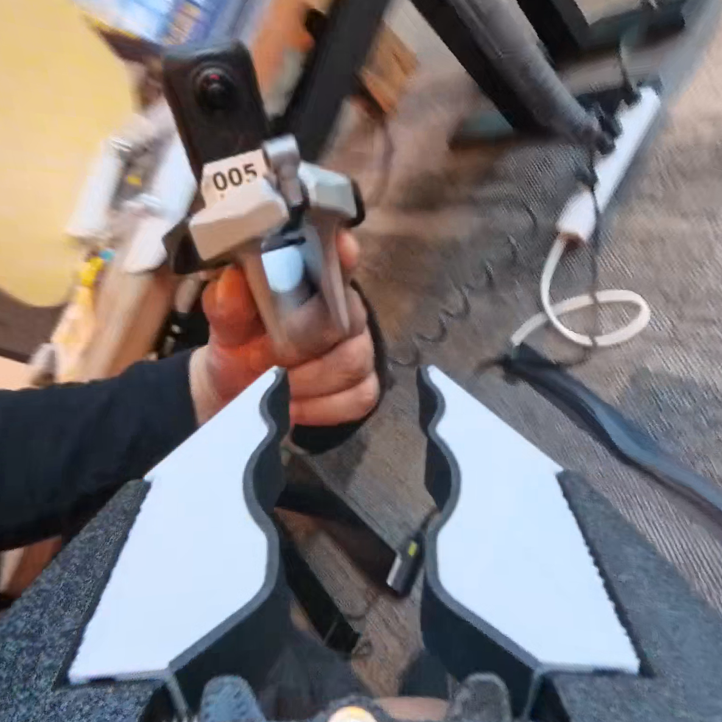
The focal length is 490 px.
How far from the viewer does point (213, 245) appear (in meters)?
0.17

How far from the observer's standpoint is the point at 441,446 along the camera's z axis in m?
0.10

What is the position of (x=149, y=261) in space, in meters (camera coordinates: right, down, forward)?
(-0.220, -0.097, 0.523)

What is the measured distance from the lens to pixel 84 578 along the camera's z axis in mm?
69

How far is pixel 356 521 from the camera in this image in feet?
3.61

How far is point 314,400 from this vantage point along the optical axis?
0.786 ft

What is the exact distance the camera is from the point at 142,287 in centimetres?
52.9

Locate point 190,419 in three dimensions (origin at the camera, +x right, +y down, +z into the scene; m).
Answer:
(-0.109, 0.040, 0.309)

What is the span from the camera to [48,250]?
0.56 meters

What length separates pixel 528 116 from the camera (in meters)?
1.19

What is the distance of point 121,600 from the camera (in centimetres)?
6.6

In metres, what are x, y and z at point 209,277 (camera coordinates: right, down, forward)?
(-0.076, -0.039, 0.249)
